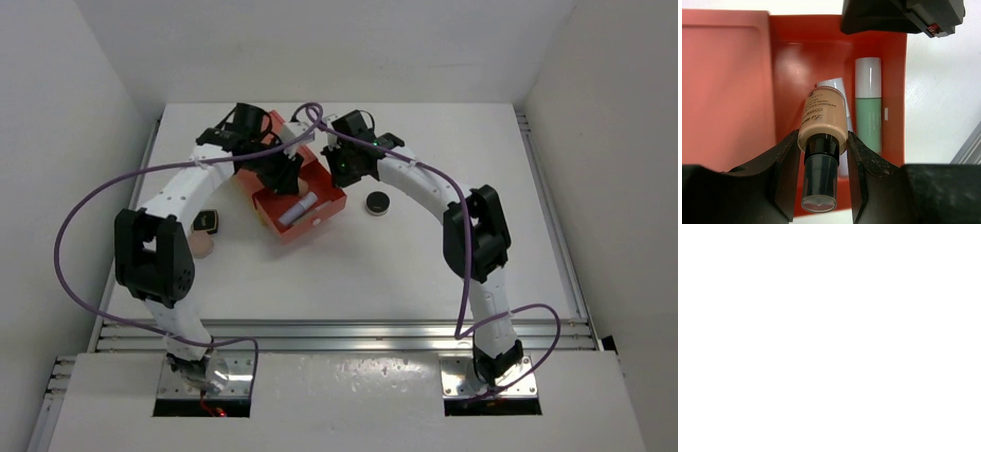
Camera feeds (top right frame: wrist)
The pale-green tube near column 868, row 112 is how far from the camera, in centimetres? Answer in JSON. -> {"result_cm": 20.9}
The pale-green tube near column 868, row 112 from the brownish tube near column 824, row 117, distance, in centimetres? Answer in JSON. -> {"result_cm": 9.2}
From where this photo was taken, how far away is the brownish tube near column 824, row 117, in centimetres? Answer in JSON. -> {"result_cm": 13.0}
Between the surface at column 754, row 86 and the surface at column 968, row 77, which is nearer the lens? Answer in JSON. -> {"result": "surface at column 754, row 86"}
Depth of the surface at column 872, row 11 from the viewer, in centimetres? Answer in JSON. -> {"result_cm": 13.9}
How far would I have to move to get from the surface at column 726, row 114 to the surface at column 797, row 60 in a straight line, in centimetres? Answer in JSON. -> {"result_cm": 10.9}
